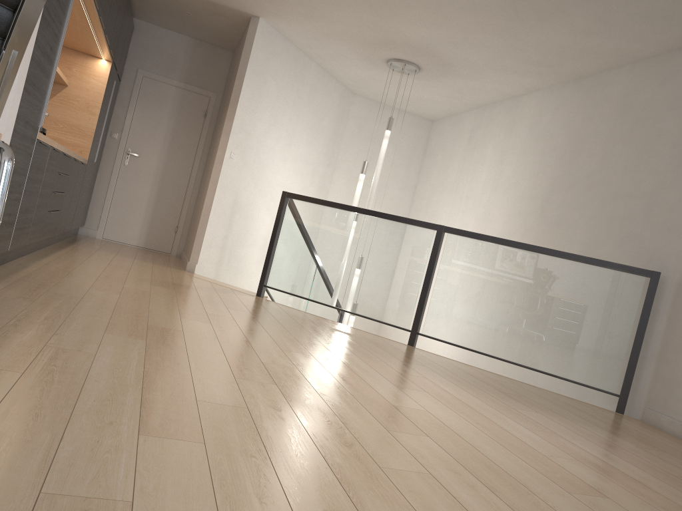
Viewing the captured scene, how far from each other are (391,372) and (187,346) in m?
1.22

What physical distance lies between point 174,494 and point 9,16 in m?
1.03

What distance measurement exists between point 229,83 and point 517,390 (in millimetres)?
4774

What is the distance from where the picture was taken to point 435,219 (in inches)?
299

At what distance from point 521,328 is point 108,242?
4.96 meters

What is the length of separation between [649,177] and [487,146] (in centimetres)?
254

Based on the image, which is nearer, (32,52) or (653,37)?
(32,52)

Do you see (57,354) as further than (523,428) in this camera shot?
No

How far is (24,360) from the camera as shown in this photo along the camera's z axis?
197cm

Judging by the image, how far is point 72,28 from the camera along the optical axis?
5.04 metres

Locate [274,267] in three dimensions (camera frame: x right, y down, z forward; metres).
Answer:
(-0.61, 0.11, 5.42)

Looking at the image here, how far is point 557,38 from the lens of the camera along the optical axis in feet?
15.7

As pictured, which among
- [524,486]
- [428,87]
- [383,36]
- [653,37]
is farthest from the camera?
[428,87]

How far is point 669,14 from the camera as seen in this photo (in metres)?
3.99

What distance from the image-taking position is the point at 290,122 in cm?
688

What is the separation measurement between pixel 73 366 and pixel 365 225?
10.8 ft

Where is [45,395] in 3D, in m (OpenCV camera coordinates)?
(-0.85, 0.40, 1.70)

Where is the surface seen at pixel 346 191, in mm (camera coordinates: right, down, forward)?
(78, -873, 8109)

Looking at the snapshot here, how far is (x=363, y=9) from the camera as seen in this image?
5.17 metres

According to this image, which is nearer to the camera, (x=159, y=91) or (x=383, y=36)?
(x=383, y=36)

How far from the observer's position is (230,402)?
2080 millimetres

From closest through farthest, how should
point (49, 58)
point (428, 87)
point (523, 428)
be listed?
1. point (523, 428)
2. point (49, 58)
3. point (428, 87)

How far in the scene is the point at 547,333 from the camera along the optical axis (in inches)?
170
